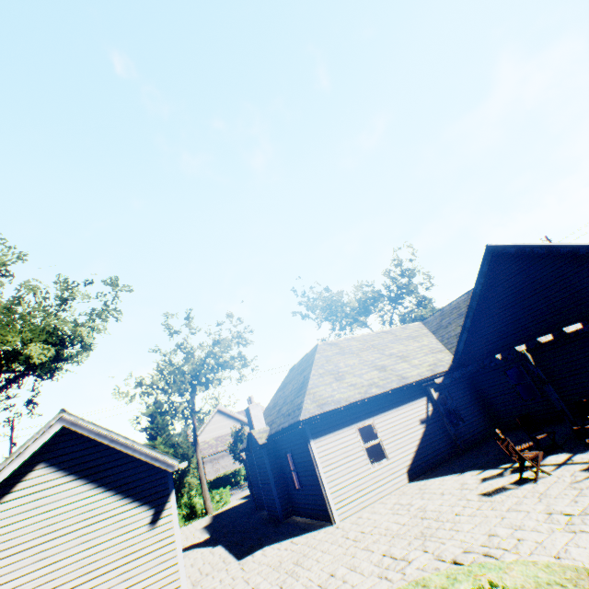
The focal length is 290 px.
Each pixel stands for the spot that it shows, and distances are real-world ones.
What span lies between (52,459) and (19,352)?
20650mm

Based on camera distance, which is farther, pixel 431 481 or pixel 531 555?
pixel 431 481

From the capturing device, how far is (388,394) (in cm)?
1301

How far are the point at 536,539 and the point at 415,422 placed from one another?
815 cm

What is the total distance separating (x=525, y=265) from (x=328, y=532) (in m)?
13.3

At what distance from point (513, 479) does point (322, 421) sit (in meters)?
6.09

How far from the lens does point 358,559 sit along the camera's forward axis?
22.9 feet

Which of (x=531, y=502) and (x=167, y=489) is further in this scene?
(x=167, y=489)

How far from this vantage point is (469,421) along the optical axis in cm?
1436

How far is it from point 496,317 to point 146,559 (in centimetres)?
1635

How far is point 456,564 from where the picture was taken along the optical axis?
5.41m

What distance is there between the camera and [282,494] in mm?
13484

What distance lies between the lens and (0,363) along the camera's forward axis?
878 inches

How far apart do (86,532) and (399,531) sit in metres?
8.25

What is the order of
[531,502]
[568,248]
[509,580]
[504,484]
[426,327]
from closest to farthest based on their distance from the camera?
1. [509,580]
2. [531,502]
3. [504,484]
4. [568,248]
5. [426,327]

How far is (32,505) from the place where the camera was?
7719 mm

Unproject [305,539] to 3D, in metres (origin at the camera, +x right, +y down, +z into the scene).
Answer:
(0.35, 8.00, 9.61)

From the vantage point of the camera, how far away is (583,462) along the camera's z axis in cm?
769

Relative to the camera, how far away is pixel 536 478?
299 inches

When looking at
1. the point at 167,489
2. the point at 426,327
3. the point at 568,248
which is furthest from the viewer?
the point at 426,327

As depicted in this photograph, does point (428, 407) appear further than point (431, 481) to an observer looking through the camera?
Yes

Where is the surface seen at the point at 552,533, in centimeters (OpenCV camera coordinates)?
(463, 428, 528)

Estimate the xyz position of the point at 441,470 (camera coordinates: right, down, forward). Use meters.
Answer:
(5.81, 6.98, 11.66)
